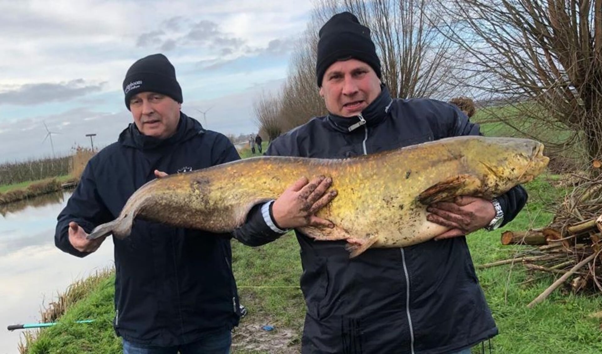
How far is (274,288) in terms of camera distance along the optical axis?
7.31 metres

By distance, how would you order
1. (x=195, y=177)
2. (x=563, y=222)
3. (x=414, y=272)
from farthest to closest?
(x=563, y=222) → (x=195, y=177) → (x=414, y=272)

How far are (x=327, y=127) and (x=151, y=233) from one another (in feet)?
4.15

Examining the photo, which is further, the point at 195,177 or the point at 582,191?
the point at 582,191

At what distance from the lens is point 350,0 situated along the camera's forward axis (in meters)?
21.3

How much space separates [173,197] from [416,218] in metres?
1.43

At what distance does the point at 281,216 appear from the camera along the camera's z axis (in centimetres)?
247

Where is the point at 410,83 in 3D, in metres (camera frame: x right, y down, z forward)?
(4.91, -4.19, 21.33)

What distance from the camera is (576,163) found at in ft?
34.4

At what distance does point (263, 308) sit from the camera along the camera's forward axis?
6.50 metres

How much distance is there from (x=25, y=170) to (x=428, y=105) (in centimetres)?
4791

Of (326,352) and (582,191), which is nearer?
(326,352)

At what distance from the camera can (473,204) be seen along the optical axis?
7.98 feet

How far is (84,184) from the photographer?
9.92ft

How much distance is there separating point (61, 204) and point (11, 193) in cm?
747

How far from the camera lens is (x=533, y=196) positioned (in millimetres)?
10289

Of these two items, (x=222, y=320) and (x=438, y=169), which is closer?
(x=438, y=169)

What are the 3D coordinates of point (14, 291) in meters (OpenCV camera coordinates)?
(-7.41, 2.98, 12.36)

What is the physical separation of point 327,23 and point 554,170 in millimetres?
11232

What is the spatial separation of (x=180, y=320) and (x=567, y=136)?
10.7 meters

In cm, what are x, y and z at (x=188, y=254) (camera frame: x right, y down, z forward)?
(-70, 48, 294)

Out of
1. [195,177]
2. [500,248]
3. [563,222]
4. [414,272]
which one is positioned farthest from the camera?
[500,248]

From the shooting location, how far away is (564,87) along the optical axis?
1011 centimetres
